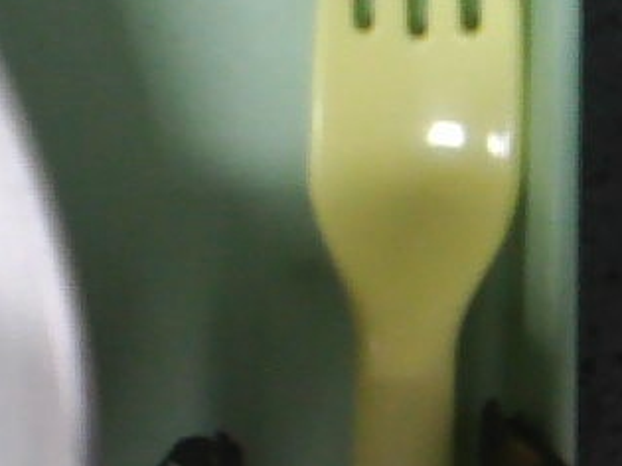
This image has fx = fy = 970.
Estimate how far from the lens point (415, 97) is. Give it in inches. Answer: 4.2 in
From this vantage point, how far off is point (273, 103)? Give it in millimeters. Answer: 115 mm
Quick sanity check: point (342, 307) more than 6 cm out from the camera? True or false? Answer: true
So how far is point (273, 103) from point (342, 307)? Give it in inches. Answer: 1.0 in
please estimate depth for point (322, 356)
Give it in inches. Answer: 4.8 in
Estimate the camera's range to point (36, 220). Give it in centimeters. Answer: 9.5 cm
